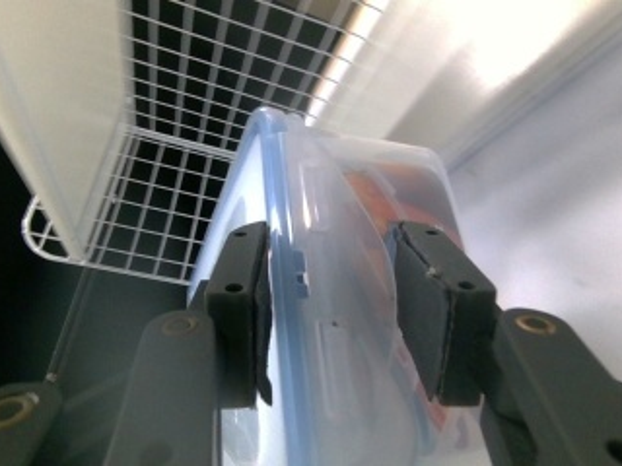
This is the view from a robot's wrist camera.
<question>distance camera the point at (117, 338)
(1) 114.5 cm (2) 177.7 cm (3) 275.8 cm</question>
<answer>1</answer>
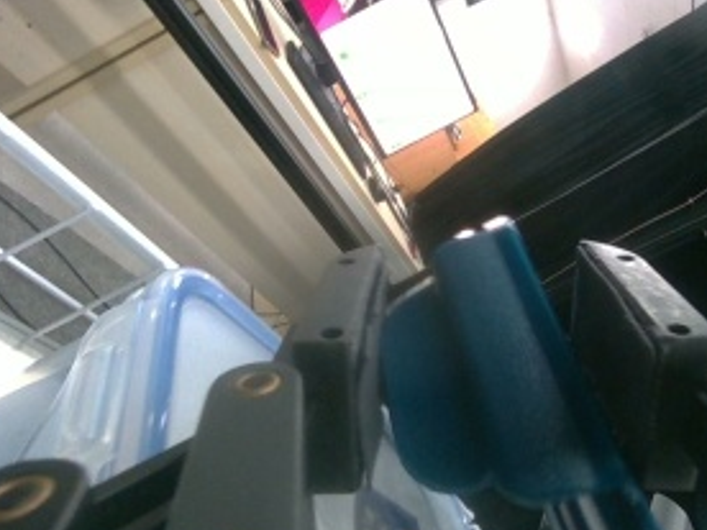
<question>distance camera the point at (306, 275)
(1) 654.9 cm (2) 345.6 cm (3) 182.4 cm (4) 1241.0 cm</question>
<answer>3</answer>
